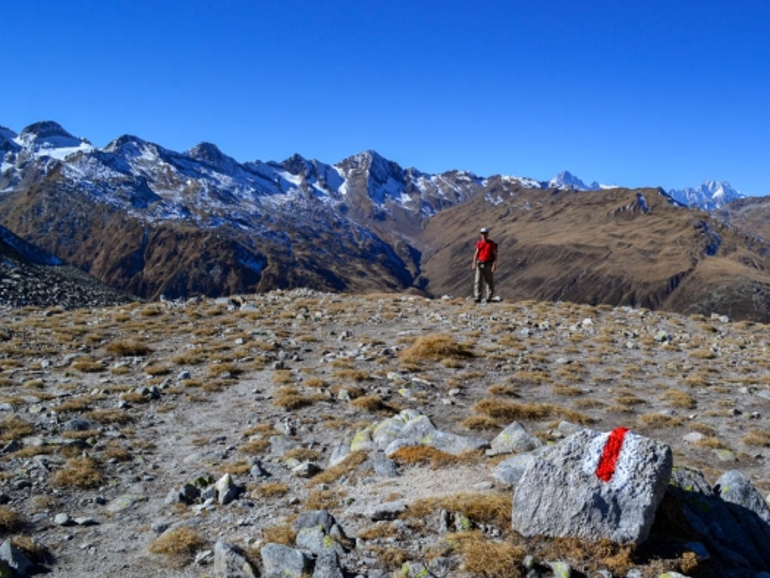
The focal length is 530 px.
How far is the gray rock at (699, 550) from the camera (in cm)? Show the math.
Endpoints: (688, 542), (709, 558)
Real size ~ 38.6 cm
Size in pixels = sqrt((709 - 688)**2 + (558 - 542)**2) = 26 px
Depth = focal length * real size / size in pixels = 530 * 38.6 / 26 = 786.8 cm
